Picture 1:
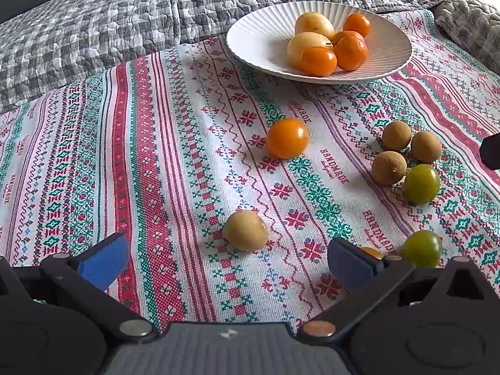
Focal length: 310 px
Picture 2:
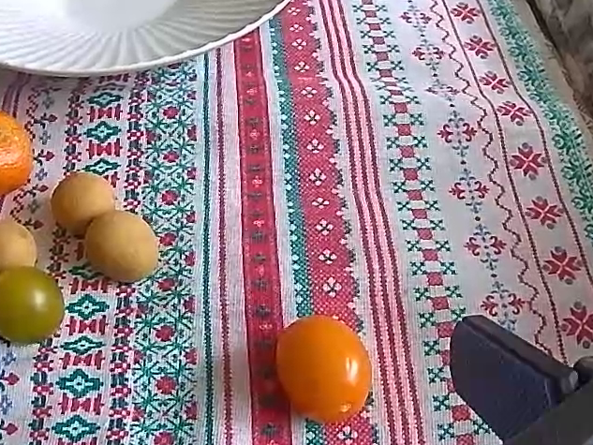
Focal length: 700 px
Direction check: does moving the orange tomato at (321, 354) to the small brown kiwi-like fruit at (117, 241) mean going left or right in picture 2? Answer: left
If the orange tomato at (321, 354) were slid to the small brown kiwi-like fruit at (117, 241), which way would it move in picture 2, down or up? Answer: up
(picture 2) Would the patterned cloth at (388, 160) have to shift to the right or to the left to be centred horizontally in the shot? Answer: left
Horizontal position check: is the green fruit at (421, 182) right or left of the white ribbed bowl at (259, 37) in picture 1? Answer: right
